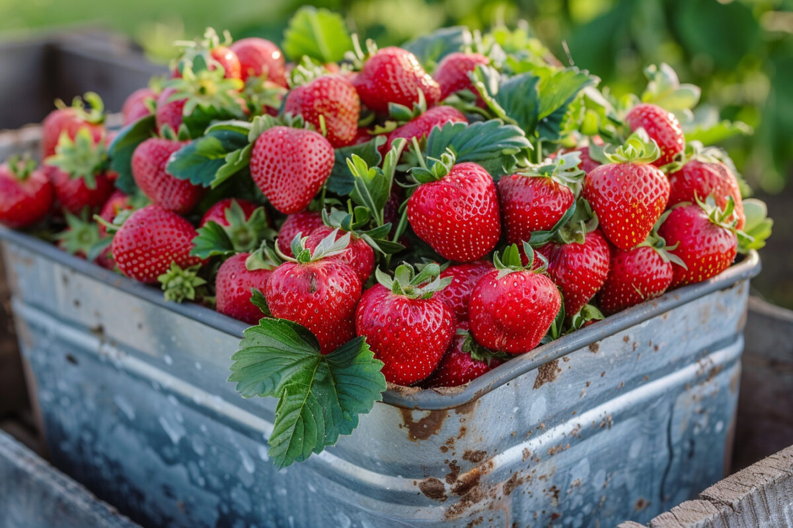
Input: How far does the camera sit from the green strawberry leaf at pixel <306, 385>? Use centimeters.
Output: 47.9 centimeters
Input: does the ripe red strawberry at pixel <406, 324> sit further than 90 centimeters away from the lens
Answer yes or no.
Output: no
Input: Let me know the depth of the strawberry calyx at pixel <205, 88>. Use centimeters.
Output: 59.5 centimeters
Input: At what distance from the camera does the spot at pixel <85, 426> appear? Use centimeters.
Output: 65.4 centimeters
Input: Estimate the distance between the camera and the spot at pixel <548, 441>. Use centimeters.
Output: 51.7 centimeters
